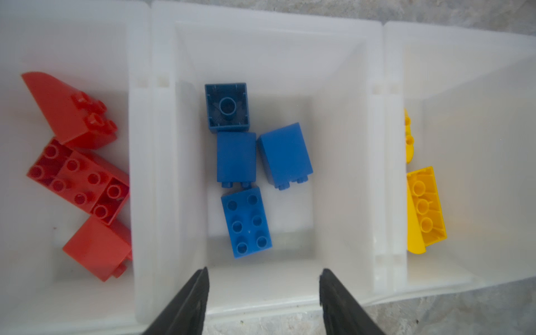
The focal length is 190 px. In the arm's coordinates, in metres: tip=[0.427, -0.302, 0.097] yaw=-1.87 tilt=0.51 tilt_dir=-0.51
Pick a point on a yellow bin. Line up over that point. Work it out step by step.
Yellow bin: at (464, 87)
Going straight down, the gripper lands at: (253, 242)
Gap right in the image ~ 0.169 m
Gap up in the image ~ 0.116 m
Image right, in the arm's axes = (cos(yaw), sin(yaw)) = (cos(-1.87), sin(-1.87)) = (-0.295, -0.956)
Image up, in the arm's axes = (-sin(yaw), cos(yaw)) = (0.956, -0.295)
Move = gap right * image right + gap up * image up = 0.169 * (-0.295, -0.956) + 0.116 * (0.956, -0.295) = (0.061, -0.196) m
Goal = tip + move = (0.427, -0.302) + (0.061, -0.196) = (0.488, -0.498) m
Length of the move = sqrt(0.061**2 + (-0.196)**2) = 0.205 m
Lined up to begin with (within 0.02 m)? 0.205 >= 0.02, so no
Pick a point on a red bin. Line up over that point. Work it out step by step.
Red bin: at (87, 43)
Going straight down, the gripper lands at: (253, 242)
Gap right in the image ~ -0.092 m
Gap up in the image ~ 0.115 m
Image right, in the arm's axes = (cos(yaw), sin(yaw)) = (cos(-1.87), sin(-1.87)) = (-0.295, -0.956)
Image up, in the arm's axes = (-sin(yaw), cos(yaw)) = (0.956, -0.295)
Move = gap right * image right + gap up * image up = -0.092 * (-0.295, -0.956) + 0.115 * (0.956, -0.295) = (0.137, 0.054) m
Goal = tip + move = (0.427, -0.302) + (0.137, 0.054) = (0.564, -0.248) m
Length of the move = sqrt(0.137**2 + 0.054**2) = 0.147 m
Lined up to begin with (within 0.02 m)? 0.147 >= 0.02, so no
